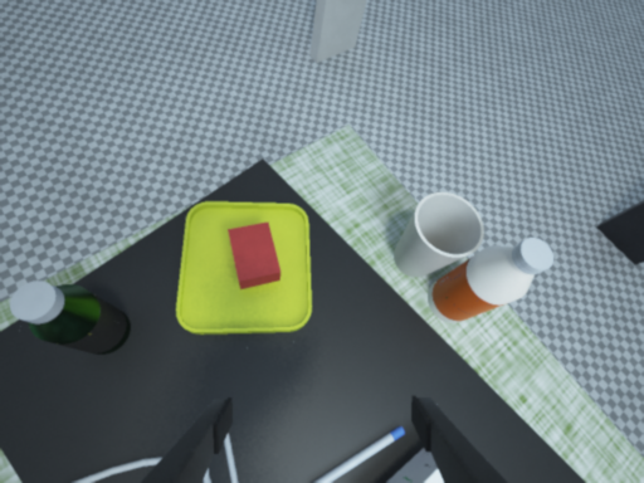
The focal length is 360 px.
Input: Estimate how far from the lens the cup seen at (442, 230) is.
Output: 44.8 centimetres
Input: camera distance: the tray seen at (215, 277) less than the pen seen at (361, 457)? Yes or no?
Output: no
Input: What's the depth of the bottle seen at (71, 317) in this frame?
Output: 29.2 centimetres
